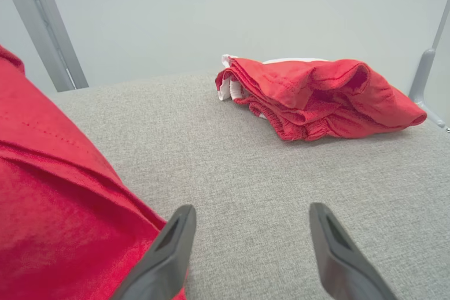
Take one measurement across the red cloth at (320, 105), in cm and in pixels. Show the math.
Actual size: about 6.2 cm
Edge pixels: (320, 138), (321, 61)
Apparent size = sqrt((321 - 320)^2 + (138 - 61)^2) = 77 px
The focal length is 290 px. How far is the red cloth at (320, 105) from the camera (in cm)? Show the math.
Distance from the camera = focal length * actual size / apparent size = 290 * 6.2 / 77 = 23.4 cm
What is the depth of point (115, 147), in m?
0.257
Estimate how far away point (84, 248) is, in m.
0.143
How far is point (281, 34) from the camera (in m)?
0.681
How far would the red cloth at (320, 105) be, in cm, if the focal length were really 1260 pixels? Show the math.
Distance from the camera = focal length * actual size / apparent size = 1260 * 6.2 / 77 = 101.5 cm
